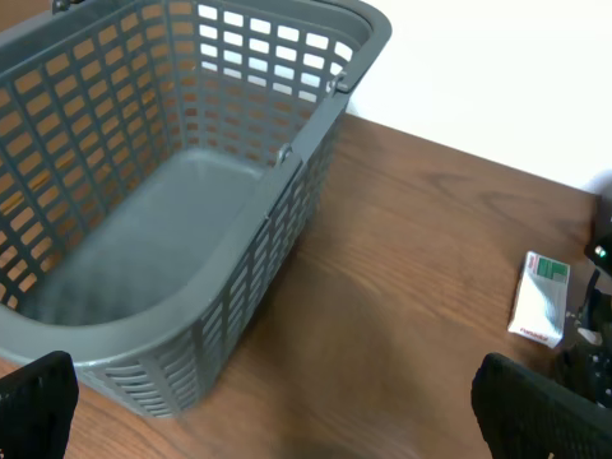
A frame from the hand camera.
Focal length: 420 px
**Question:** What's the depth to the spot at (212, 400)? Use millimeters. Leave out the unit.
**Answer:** 424

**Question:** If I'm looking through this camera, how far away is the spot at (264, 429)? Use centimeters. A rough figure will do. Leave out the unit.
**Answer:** 41

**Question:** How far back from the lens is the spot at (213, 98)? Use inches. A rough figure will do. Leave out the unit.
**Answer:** 22

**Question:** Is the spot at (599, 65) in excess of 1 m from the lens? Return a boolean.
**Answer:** False

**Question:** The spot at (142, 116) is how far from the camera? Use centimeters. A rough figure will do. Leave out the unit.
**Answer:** 52

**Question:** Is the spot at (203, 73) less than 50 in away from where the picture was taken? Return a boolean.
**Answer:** True

